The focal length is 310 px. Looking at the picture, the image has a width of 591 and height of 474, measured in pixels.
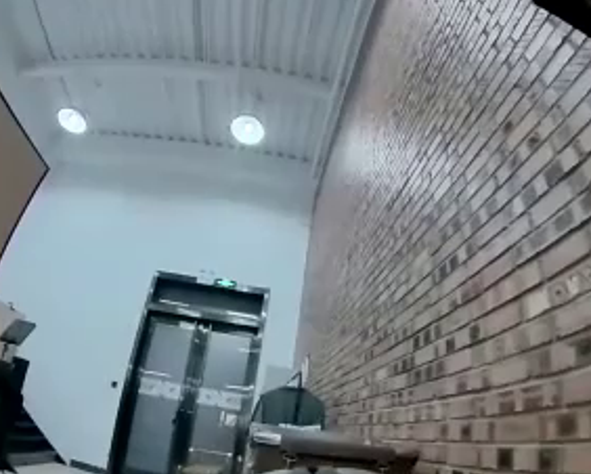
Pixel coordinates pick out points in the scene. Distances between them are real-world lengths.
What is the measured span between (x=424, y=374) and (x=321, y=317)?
1970 millimetres

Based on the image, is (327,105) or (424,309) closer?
(424,309)

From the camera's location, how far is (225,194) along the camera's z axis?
5.37 metres

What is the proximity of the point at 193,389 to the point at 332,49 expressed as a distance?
4982 millimetres

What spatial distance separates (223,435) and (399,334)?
3518 mm

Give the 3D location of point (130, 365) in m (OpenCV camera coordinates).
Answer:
(-2.249, 1.633, 3.730)

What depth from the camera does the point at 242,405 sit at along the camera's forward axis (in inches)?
148.62

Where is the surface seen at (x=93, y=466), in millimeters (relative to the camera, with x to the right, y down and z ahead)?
(-2678, 2761, 2936)

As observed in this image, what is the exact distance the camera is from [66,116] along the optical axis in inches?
164.13

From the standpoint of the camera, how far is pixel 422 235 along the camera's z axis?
3.782 feet

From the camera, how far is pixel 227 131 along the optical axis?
547.4cm

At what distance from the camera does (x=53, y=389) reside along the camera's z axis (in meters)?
3.35

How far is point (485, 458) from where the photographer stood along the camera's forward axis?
1.661 feet

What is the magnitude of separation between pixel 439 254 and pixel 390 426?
2.110 feet

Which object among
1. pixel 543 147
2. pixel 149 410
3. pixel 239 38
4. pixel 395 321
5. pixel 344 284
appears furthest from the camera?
pixel 239 38

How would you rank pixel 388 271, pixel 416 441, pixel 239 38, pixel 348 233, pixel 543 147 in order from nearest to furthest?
pixel 543 147 → pixel 416 441 → pixel 388 271 → pixel 348 233 → pixel 239 38

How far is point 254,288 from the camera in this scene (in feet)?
15.04

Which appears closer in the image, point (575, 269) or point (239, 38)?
point (575, 269)

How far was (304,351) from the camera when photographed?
3.30m

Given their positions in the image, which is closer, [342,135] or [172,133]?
[342,135]

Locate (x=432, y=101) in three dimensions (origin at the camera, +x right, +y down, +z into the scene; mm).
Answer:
(576, -605, 1314)

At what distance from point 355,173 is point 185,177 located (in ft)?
12.00

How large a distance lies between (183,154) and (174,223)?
1.48 metres
